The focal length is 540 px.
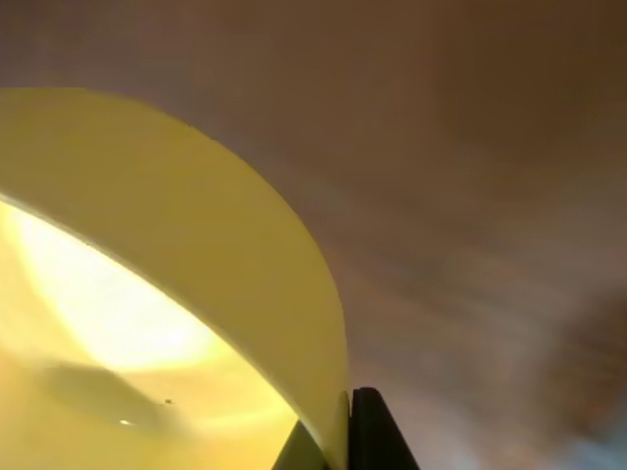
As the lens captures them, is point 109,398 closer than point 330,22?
Yes

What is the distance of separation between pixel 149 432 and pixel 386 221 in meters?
0.146

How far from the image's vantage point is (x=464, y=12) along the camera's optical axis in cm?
22.4

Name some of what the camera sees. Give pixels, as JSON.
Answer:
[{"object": "yellow bowl", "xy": [70, 309]}]

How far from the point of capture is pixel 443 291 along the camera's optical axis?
262 millimetres

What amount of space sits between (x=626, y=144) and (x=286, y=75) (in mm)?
156

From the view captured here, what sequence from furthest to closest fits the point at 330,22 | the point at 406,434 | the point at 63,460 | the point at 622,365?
1. the point at 406,434
2. the point at 622,365
3. the point at 330,22
4. the point at 63,460

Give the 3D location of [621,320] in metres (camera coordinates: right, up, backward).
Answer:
(0.151, -0.042, -0.252)

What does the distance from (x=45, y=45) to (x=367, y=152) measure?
0.159 m

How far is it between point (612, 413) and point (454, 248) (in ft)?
0.402

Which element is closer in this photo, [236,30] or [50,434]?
[50,434]

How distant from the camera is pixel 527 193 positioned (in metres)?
0.241

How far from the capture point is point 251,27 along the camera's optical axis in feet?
0.786

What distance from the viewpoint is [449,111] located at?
237 millimetres

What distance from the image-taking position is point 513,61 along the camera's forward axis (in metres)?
0.226

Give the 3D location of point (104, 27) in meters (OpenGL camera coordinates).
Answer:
(-0.095, 0.095, -0.250)

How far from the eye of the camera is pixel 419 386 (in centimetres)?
27.9

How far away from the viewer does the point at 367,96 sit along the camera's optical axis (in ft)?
0.789
